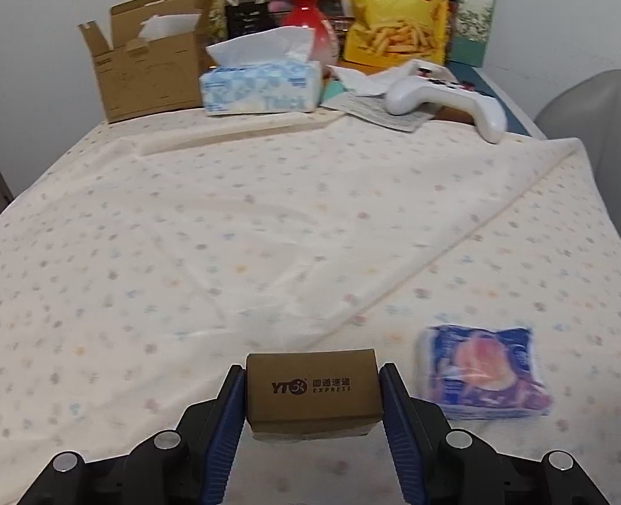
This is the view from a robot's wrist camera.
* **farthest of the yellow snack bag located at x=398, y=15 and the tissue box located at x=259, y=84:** yellow snack bag
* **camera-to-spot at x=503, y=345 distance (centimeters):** 16.7
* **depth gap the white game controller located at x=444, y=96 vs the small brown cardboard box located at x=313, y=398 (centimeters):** 27.5
